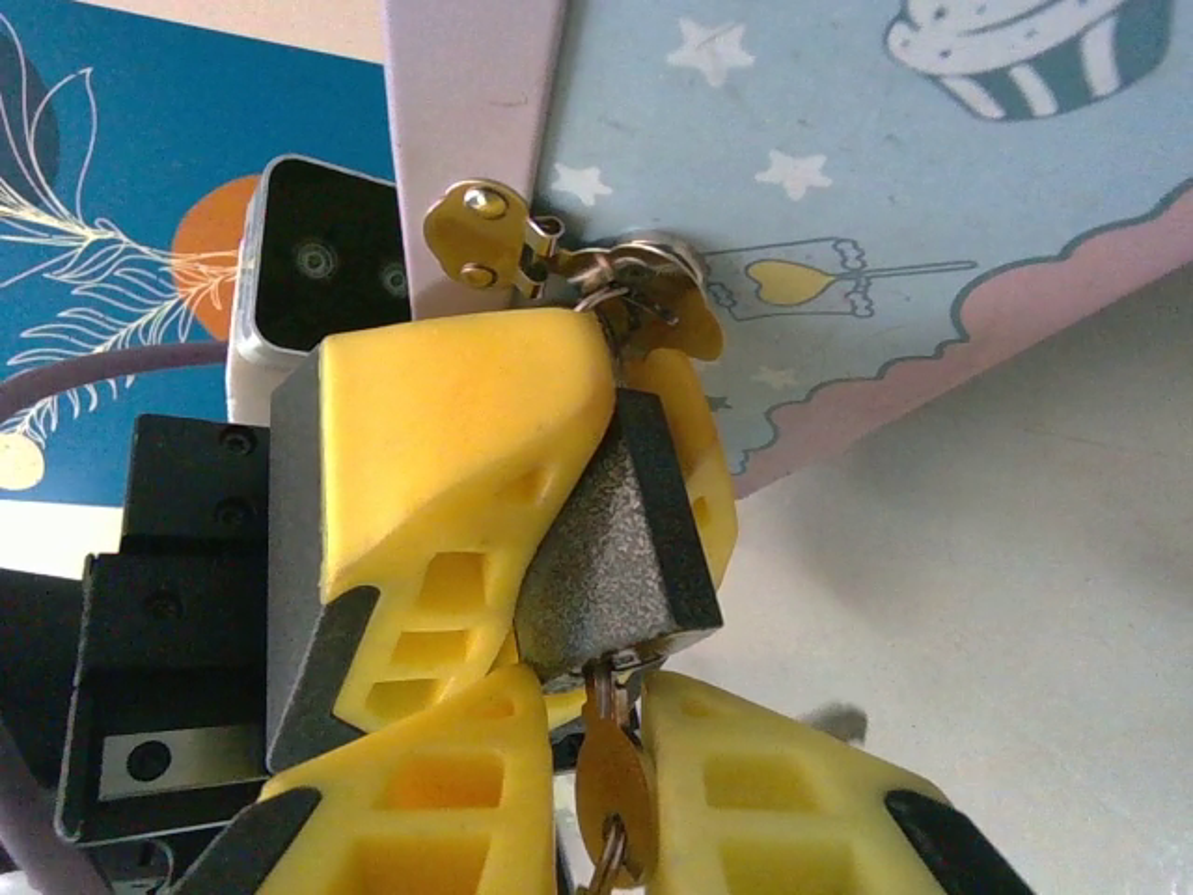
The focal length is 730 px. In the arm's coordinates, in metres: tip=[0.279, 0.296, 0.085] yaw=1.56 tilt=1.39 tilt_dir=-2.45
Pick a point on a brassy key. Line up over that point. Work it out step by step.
Brassy key: at (612, 784)
Spot straight below the gripper: (603, 710)
Gap right in the image ≈ 0.015 m
Gap up in the image ≈ -0.008 m
Image right, in the arm's axes = (cos(yaw), sin(yaw)) = (cos(1.56), sin(1.56)) = (0.011, 1.000)
Image up, in the arm's axes = (-sin(yaw), cos(yaw)) = (-1.000, 0.011)
Move = gap right × image right + gap up × image up = 0.015 × (0.011, 1.000) + (-0.008) × (-1.000, 0.011) = (0.008, 0.015) m
New position = tip + move = (0.279, 0.296) + (0.008, 0.015) = (0.287, 0.311) m
Length of the move = √(0.008² + 0.015²) = 0.017 m
Lined up before the move (within 0.02 m)? 0.017 < 0.02, so yes
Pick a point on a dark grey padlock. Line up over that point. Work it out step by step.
Dark grey padlock: at (606, 558)
Spot straight below the gripper: (603, 710)
Gap right in the image ≈ 0.022 m
Gap up in the image ≈ 0.014 m
Image right, in the arm's axes = (cos(yaw), sin(yaw)) = (cos(1.56), sin(1.56)) = (0.011, 1.000)
Image up, in the arm's axes = (-sin(yaw), cos(yaw)) = (-1.000, 0.011)
Move = gap right × image right + gap up × image up = 0.022 × (0.011, 1.000) + 0.014 × (-1.000, 0.011) = (-0.014, 0.022) m
New position = tip + move = (0.279, 0.296) + (-0.014, 0.022) = (0.265, 0.318) m
Length of the move = √((-0.014)² + 0.022²) = 0.026 m
Lined up before the move (within 0.02 m)? 0.026 ≥ 0.02, so no
